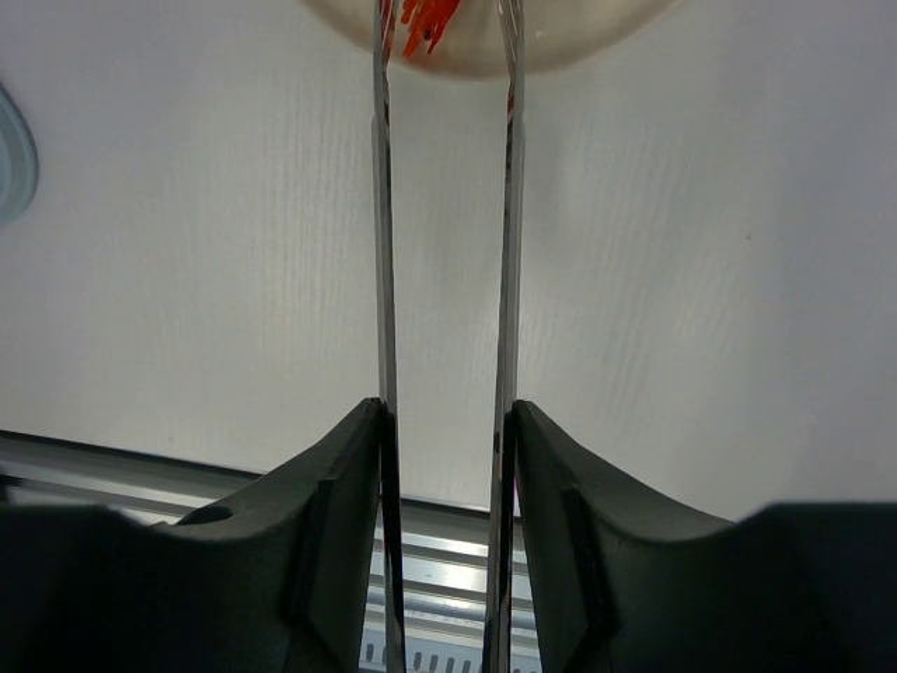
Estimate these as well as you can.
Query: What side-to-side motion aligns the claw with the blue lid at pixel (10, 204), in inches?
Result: Left by 8.1 inches.
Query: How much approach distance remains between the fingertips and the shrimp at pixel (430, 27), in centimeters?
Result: Roughly 14.4 centimeters.
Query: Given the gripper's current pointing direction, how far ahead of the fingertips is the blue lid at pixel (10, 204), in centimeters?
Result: Roughly 13.4 centimeters.
